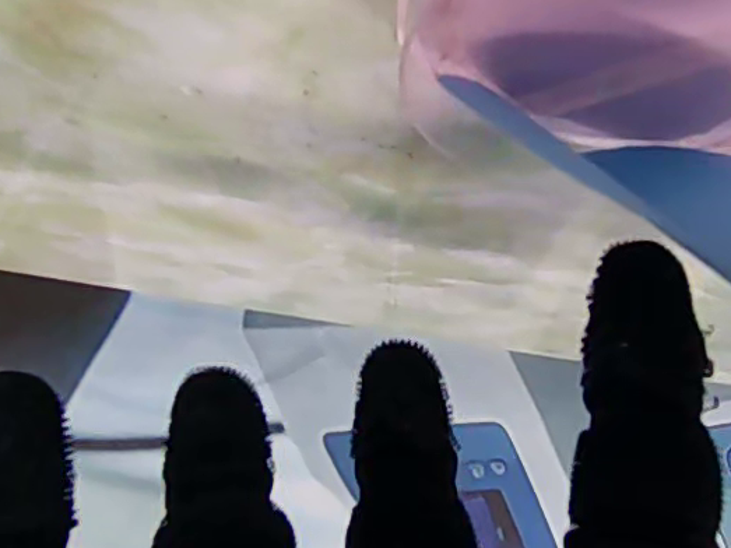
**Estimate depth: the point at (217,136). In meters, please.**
~0.17 meters

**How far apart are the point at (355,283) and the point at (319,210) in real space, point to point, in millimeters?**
~78 millimeters

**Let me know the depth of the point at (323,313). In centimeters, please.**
~34 centimeters

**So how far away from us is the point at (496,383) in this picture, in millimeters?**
~439 millimeters

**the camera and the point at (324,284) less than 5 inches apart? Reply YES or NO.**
NO

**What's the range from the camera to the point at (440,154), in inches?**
~6 inches

